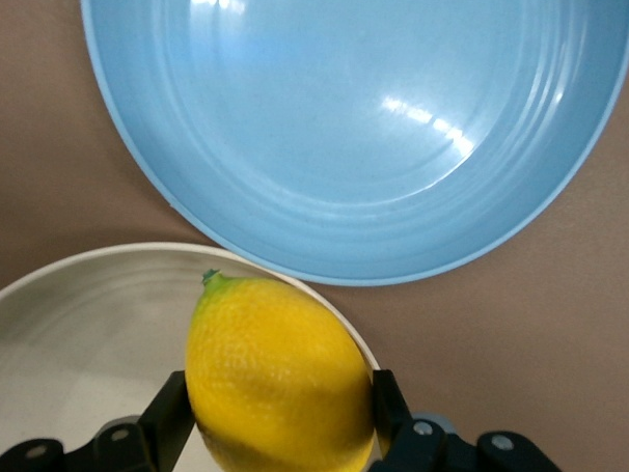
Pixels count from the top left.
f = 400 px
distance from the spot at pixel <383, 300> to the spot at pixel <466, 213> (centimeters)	5.4
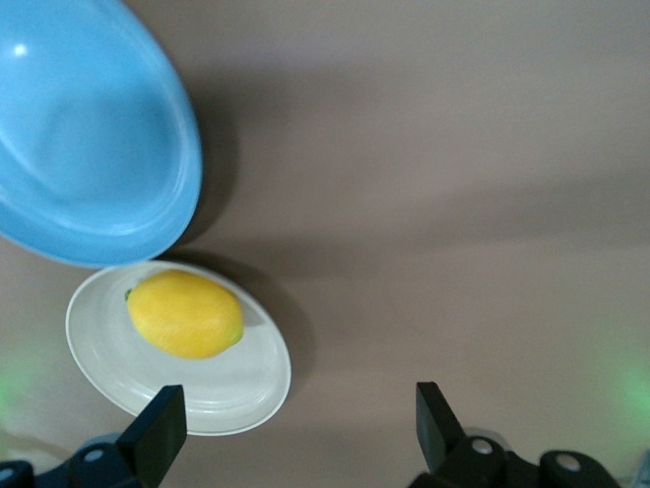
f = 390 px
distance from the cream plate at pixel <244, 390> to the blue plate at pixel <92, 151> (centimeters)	25.0
